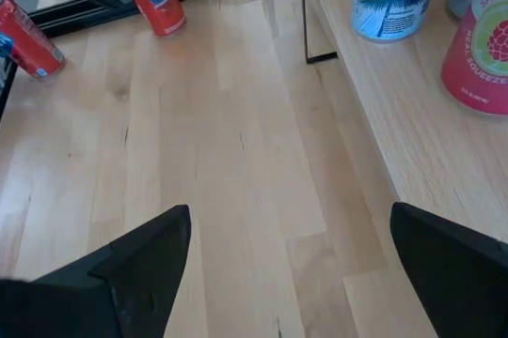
1. Suppose a toy car drives from the pink raspberry can at <501, 56> straight to the photo's right side. Does it have to cross the middle of the photo?
No.
2. To line up the gripper with the blue can at <388, 20>, which way, left or right, should the gripper be moved in the camera's view?
Right.
3. When the blue can at <388, 20> is spotted before the pink raspberry can at <501, 56> during a straight side-to-side glance across the photo, toward which side, left or right, is the glance moving?
Right.
